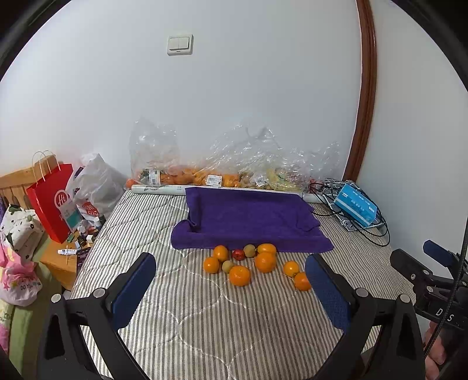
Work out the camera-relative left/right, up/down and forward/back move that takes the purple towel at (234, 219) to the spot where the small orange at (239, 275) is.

0.006 m right, 0.086 m down, 0.175 m back.

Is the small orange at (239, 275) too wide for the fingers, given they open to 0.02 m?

Yes.

